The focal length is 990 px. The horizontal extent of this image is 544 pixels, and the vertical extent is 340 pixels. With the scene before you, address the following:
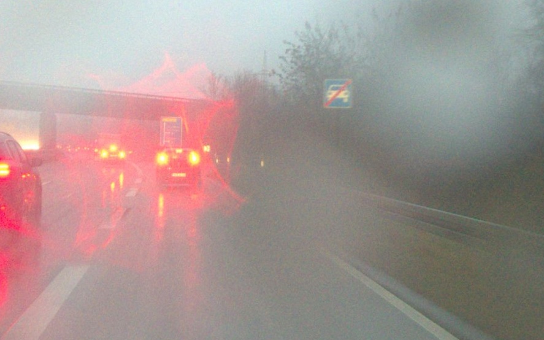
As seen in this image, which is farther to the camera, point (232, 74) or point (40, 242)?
point (232, 74)

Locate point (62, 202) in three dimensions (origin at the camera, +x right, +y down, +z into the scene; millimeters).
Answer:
(-3180, 465, 14870)

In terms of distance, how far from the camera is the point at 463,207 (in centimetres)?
3102

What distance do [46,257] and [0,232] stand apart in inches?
31.1

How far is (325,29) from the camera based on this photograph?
72.0 ft

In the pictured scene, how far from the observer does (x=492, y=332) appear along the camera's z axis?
8.60m

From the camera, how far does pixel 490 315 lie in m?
9.21

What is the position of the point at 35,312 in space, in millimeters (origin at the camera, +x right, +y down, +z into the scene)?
(-2107, 1208, 8749)

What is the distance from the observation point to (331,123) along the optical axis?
2208 centimetres

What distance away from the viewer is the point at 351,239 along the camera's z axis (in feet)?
72.2

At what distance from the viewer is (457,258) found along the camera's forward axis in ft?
43.0

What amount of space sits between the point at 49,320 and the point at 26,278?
6509 millimetres

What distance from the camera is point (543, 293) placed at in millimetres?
10140

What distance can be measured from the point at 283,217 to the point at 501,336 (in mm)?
13427

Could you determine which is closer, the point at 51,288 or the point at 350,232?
the point at 51,288

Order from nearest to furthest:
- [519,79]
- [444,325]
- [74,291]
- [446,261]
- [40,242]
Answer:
[444,325], [74,291], [446,261], [40,242], [519,79]

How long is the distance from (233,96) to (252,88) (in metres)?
0.47

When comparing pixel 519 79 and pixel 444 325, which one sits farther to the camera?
pixel 519 79

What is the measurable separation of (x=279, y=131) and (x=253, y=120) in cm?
64

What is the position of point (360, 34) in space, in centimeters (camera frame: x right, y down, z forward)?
(194, -286, 2189)

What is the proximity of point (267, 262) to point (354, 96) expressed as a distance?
400 centimetres

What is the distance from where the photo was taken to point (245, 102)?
72.4 feet

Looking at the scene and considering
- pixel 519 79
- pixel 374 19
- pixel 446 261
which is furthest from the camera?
pixel 519 79
